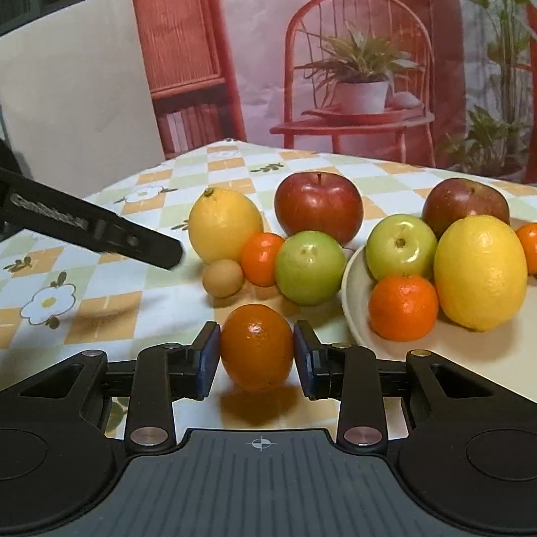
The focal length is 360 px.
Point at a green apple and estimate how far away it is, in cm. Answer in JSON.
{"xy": [400, 245], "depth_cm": 20.1}
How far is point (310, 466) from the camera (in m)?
0.05
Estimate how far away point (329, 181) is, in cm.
26.4
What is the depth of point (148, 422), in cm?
6.2
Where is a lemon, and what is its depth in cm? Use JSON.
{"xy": [481, 272], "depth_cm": 15.2}
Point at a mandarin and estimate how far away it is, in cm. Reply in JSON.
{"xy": [257, 355], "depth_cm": 13.1}
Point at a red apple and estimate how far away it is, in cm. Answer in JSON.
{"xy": [466, 204], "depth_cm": 20.1}
